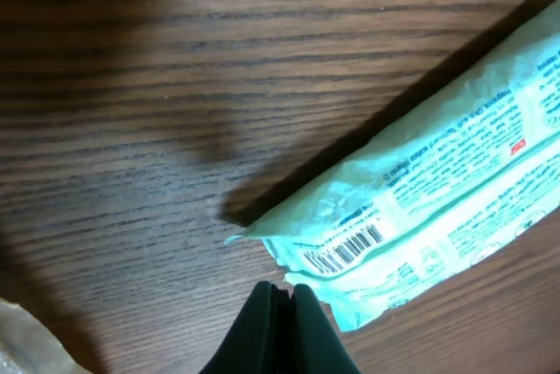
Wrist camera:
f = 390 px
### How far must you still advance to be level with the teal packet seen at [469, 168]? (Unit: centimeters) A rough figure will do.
3

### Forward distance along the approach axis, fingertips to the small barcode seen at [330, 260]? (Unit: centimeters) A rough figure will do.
2

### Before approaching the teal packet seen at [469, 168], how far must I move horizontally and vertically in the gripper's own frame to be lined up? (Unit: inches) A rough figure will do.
2 right; 1 up

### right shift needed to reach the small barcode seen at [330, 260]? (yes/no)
yes

